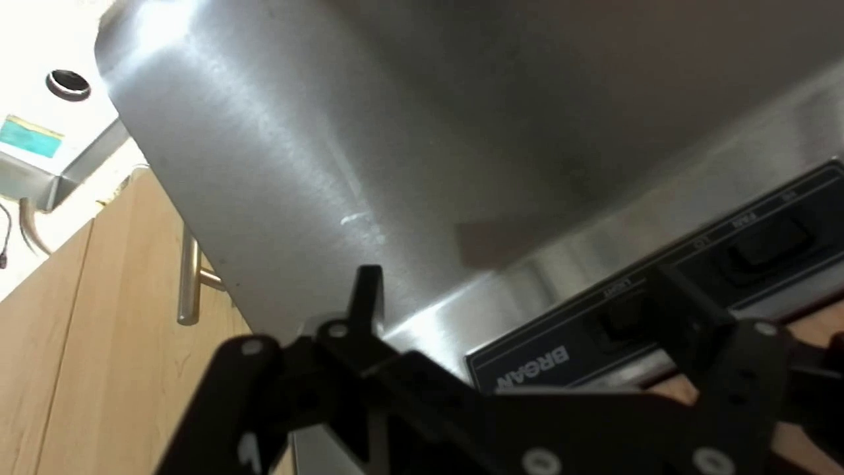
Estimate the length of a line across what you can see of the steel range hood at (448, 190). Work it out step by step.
Actual size ~ 21.6 cm
Opposite edges: (165, 190), (767, 190)
Apparent size = 767 - 165 = 602 px
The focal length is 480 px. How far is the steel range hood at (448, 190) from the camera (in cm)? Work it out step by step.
Distance = focal length * actual size / apparent size = 480 * 21.6 / 602 = 17.2 cm
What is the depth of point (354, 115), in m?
0.168
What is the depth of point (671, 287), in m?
0.143
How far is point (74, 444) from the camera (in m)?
0.345
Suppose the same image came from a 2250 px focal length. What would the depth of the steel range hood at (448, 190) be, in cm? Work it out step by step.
Distance = focal length * actual size / apparent size = 2250 * 21.6 / 602 = 80.7 cm
